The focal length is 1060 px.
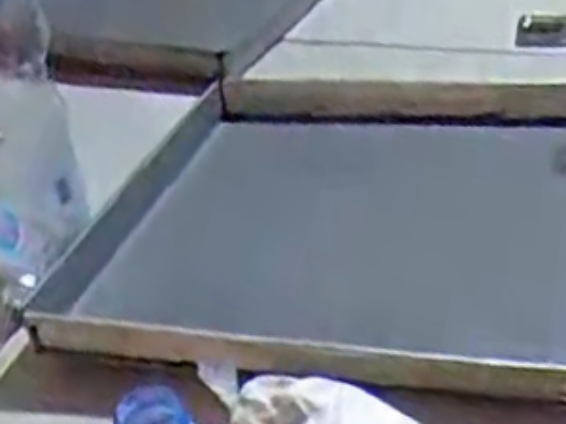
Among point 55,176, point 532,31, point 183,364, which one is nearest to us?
point 183,364

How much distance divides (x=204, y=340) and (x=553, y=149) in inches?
19.29

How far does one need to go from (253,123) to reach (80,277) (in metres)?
0.369

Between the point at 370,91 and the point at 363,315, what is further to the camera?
the point at 363,315

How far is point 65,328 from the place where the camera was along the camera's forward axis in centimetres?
84.4

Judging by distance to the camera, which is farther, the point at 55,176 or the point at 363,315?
the point at 363,315

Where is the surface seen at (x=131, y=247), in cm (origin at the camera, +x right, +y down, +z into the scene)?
(-19.6, 4.5, 142.5)

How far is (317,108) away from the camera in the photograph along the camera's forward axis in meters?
1.189

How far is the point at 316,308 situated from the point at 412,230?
218 mm

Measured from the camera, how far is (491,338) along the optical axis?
1438mm

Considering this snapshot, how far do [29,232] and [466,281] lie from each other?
0.661 m

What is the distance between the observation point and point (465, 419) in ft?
2.544

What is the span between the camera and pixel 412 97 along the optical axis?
111.9cm

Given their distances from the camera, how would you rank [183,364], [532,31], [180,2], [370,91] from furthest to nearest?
[180,2], [532,31], [370,91], [183,364]

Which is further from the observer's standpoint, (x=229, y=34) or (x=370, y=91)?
(x=229, y=34)

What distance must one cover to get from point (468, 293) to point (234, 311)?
32.4 centimetres

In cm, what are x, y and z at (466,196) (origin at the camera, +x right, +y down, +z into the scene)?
(21.8, -1.7, 124.8)

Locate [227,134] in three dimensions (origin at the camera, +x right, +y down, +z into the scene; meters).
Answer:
(-0.065, -0.092, 1.267)

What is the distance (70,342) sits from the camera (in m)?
0.845

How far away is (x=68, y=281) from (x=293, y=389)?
777 millimetres

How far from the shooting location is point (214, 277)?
4.776 ft

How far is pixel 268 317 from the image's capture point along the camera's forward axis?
4.894 ft

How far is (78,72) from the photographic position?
52.30 inches
